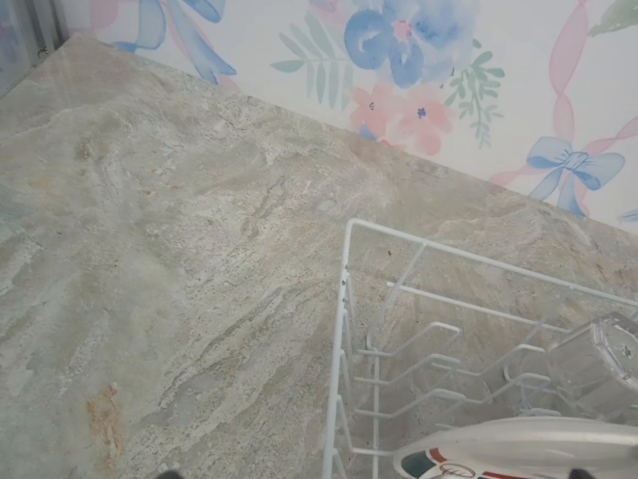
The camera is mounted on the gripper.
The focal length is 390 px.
Query: Relative to the camera, is the surface at (221, 234) nearer than the surface at (106, 2)?
Result: yes
Query: How much distance separates the camera from the surface at (405, 121)? Answer in meters.
Result: Looking through the camera, the surface at (405, 121) is about 0.53 meters away.
Query: Measure how much further back the surface at (553, 183) is relative to the surface at (274, 196). Answer in meters.
Result: The surface at (553, 183) sits deeper in the scene than the surface at (274, 196), by 0.11 meters.
Query: What's the length of the vector from the surface at (491, 316) to the surface at (221, 234)? Answer in meters.
Result: The surface at (491, 316) and the surface at (221, 234) are 0.30 meters apart.
